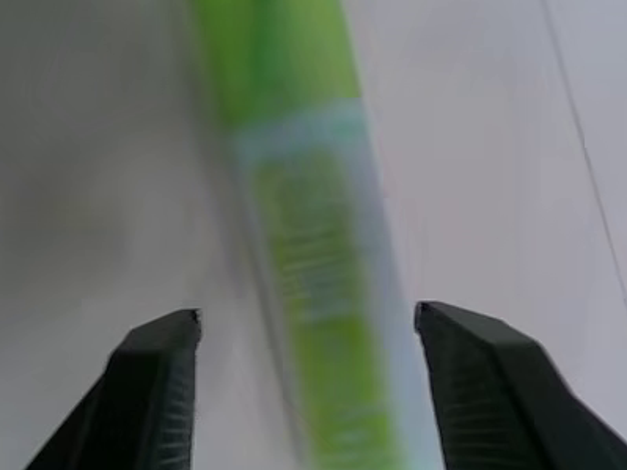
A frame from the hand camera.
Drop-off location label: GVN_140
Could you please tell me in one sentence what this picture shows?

A blurry close-up shows a long green and white object on a pale surface, with two dark gripper fingers at the lower edges.

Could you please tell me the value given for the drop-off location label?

GVN_140

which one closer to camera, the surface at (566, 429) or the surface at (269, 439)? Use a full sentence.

Of the surface at (566, 429) and the surface at (269, 439), the camera is closer to the surface at (566, 429).

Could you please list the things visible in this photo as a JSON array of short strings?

["long green and white object", "pale surface", "two dark gripper fingers"]

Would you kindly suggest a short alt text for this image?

Blurry green and white object between gripper fingers

